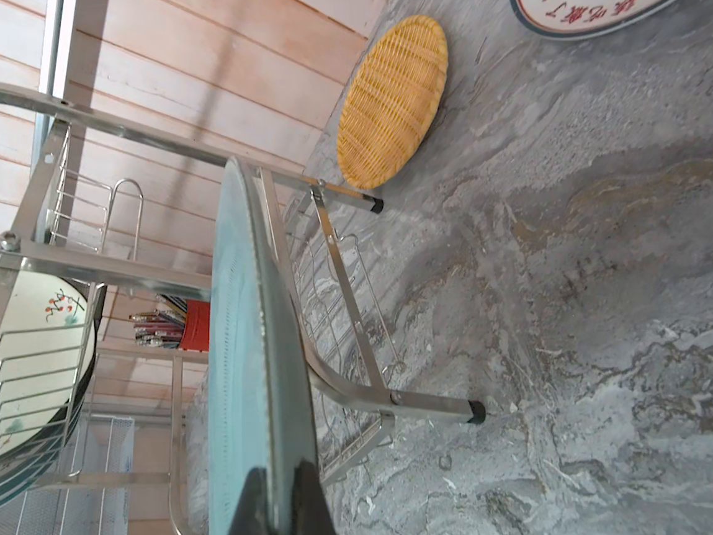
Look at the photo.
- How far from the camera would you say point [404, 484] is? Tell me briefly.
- The depth is 38.6 centimeters.
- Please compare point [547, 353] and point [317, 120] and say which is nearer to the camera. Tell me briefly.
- Point [547, 353] is the nearer one.
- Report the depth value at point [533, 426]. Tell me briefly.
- It's about 30.7 centimeters away.
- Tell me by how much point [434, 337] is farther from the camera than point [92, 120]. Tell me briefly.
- Point [434, 337] is farther by 8.1 centimeters.
